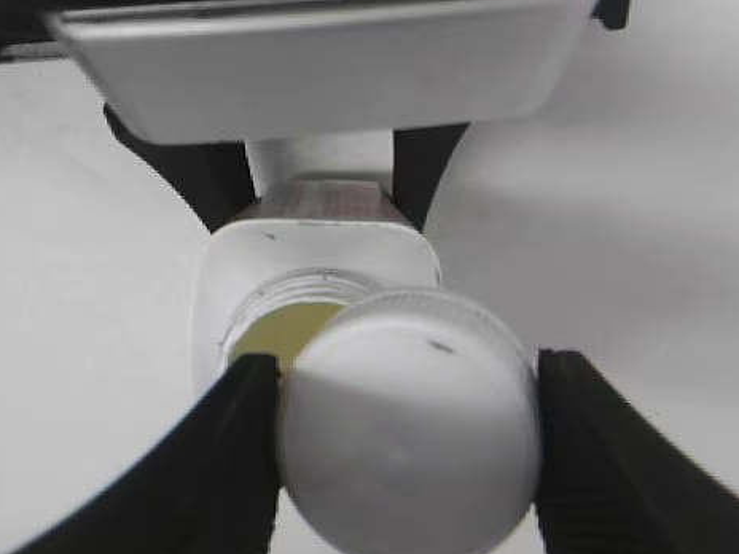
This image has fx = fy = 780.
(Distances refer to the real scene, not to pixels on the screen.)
**Question:** Compute the norm of the vector from the point at (548, 306) to the point at (330, 534). A rough figure will do. Say it as you would aloud.
**Answer:** seventeen centimetres

**Question:** closer to camera: the point at (642, 112) or the point at (330, 534)?
**Answer:** the point at (330, 534)

**Question:** The point at (698, 500) from the point at (453, 245), distance? A rough figure will do. Say it as you would aloud.
**Answer:** nineteen centimetres

**Question:** is the camera less than 10 centimetres away from the point at (105, 301)
(yes/no)
**Answer:** no

**Question:** How far is the point at (548, 306) from where the picture was taken? A rough figure will do. Say it as you would aloud.
**Answer:** twenty-seven centimetres

**Question:** The point at (201, 451) is how far from the camera? A rough figure will do. Say it as you would aloud.
**Answer:** nine centimetres

